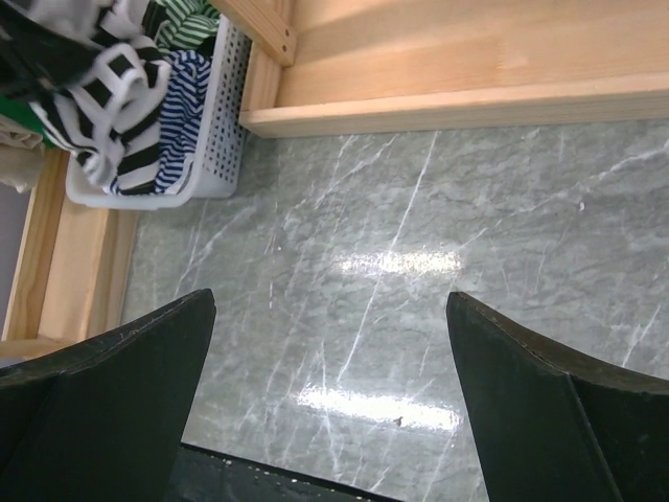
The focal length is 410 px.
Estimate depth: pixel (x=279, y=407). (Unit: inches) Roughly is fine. around 19 in
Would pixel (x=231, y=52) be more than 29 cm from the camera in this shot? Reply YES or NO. YES
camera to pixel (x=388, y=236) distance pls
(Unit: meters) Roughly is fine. around 0.45 m
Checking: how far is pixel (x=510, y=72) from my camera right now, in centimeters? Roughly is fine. around 41 cm
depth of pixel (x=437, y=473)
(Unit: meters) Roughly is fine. around 0.39 m
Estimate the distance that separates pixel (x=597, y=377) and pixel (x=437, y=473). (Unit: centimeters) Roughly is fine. around 37 cm
